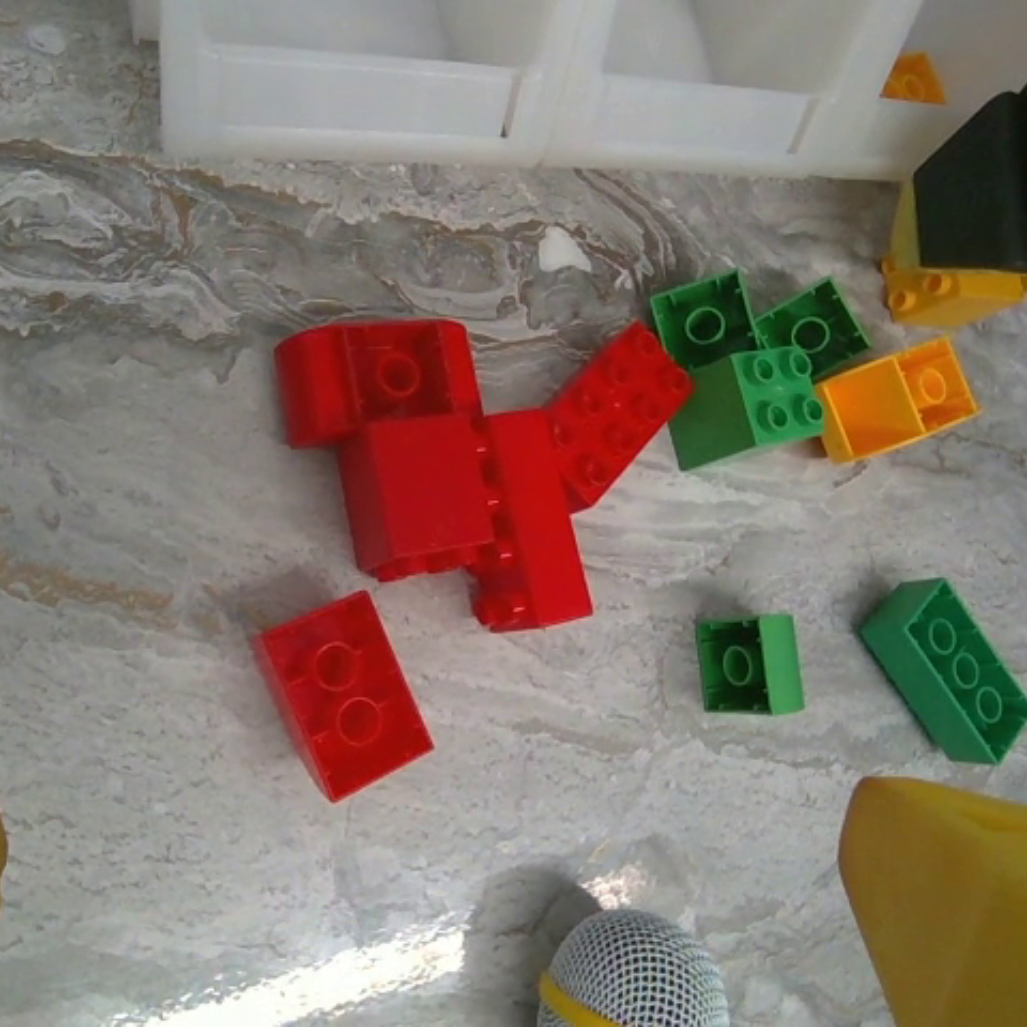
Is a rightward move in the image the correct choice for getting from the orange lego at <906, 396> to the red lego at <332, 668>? no
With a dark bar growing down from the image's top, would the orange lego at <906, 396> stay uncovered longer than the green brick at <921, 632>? no
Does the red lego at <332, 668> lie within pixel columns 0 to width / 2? yes
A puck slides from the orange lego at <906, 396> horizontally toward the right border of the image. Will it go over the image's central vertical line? no
